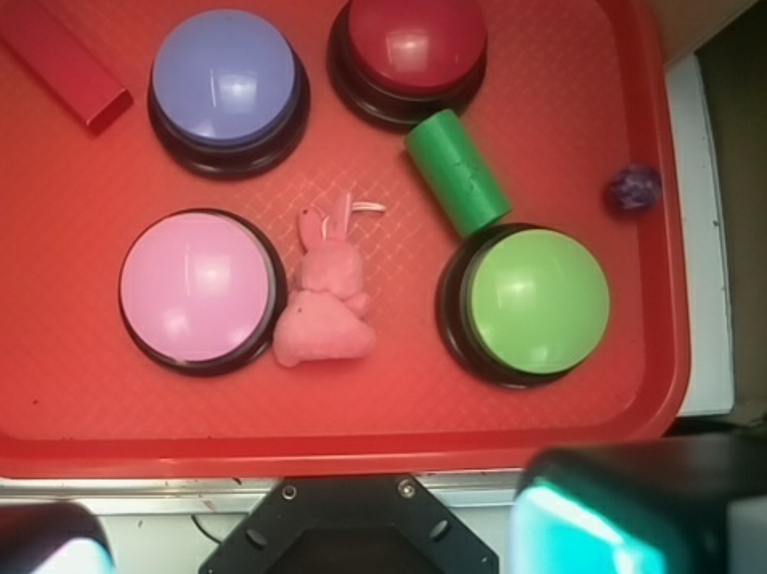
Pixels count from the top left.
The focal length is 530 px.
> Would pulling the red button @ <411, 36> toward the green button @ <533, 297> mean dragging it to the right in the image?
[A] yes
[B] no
A
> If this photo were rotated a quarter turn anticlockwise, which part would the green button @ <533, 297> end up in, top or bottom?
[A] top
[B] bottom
A
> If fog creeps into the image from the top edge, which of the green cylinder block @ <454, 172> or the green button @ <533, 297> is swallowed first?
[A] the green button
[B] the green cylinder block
B
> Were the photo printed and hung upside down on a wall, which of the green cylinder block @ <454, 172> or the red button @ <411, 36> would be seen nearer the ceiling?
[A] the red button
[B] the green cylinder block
B
